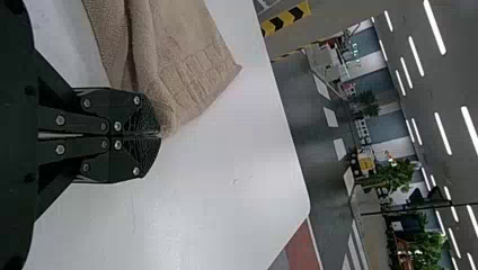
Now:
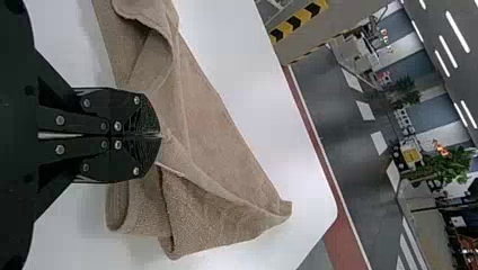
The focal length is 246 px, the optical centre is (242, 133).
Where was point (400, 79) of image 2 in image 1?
[364, 92]
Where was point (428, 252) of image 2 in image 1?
[370, 252]
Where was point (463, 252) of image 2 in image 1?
[398, 253]
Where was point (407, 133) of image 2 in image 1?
[364, 142]
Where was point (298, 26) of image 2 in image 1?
[280, 27]
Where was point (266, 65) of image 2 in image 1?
[258, 60]
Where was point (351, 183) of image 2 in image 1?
[311, 185]
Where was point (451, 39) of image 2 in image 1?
[410, 62]
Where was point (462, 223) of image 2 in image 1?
[400, 227]
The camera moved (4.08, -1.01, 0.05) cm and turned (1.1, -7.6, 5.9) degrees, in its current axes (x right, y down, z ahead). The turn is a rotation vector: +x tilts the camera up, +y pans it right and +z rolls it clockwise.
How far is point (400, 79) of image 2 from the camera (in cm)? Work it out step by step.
Match in image 1: (364, 92)
Lens distortion: small
With the camera's turn undone = (364, 92) rotated by (-1.1, 7.6, -5.9) degrees = (402, 79)
Shift in x = 402 − 400 = 2 px, too small to triangulate
Estimated depth ≈ 1257.5 cm
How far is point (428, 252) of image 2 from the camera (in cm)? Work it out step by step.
Match in image 1: (370, 252)
Lens distortion: small
With the camera's turn undone = (370, 252) rotated by (-1.1, 7.6, -5.9) degrees = (430, 252)
Shift in x = 430 − 428 = 2 px, too small to triangulate
Estimated depth ≈ 578.9 cm
